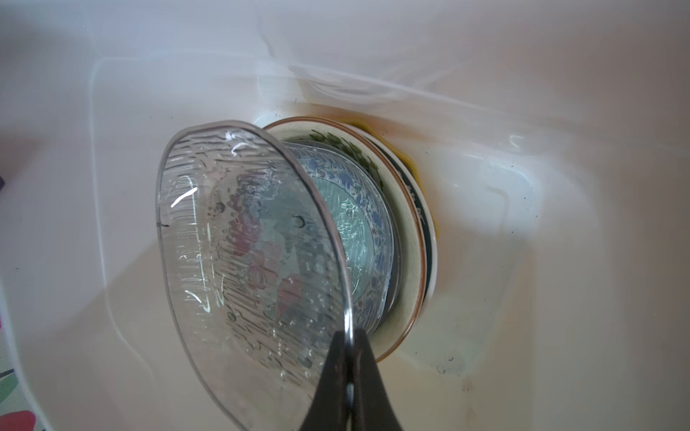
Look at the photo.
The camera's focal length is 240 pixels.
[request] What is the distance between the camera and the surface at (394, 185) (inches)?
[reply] 5.7in.
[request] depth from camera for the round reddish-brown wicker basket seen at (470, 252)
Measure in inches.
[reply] Not visible.
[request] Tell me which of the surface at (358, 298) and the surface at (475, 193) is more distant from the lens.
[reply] The surface at (475, 193).
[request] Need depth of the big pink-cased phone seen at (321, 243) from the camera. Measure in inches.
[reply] Can't see any big pink-cased phone.
